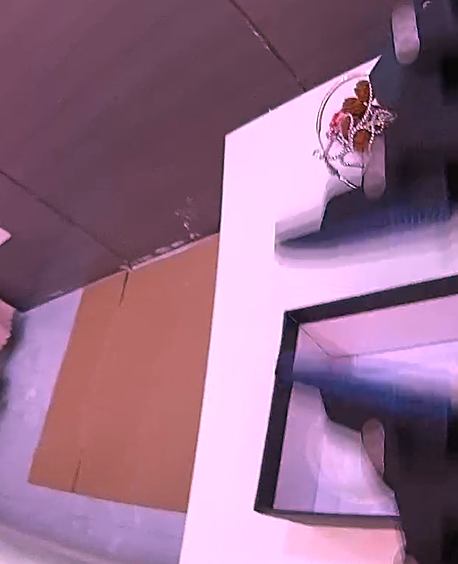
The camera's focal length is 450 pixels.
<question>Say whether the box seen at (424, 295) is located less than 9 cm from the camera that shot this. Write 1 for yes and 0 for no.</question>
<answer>0</answer>
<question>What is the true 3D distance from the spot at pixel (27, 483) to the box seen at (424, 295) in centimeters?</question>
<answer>127.6</answer>
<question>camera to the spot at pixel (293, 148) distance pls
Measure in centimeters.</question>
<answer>39.8</answer>
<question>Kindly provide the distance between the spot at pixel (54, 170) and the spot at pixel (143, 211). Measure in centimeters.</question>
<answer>24.9</answer>
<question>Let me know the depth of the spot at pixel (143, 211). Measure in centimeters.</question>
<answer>112.1</answer>
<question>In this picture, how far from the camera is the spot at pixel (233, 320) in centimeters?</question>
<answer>33.6</answer>
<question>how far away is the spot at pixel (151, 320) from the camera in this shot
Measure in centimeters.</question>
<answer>115.2</answer>
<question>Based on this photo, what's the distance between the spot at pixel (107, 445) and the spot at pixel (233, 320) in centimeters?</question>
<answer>81.6</answer>
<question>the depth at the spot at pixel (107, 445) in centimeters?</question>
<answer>100.6</answer>
